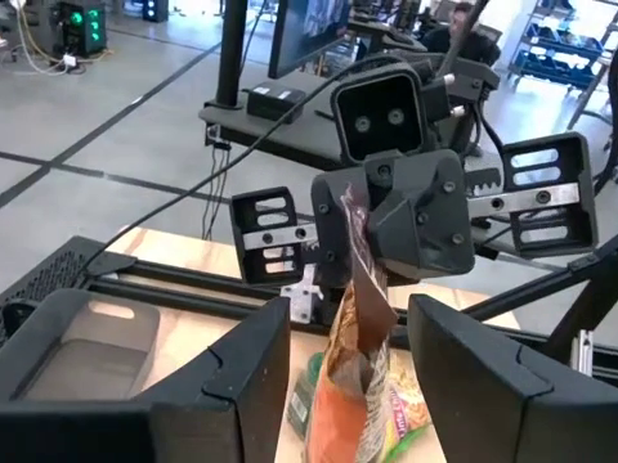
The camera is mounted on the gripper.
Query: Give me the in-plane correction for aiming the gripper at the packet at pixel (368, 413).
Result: right 0.3 in / down 1.4 in
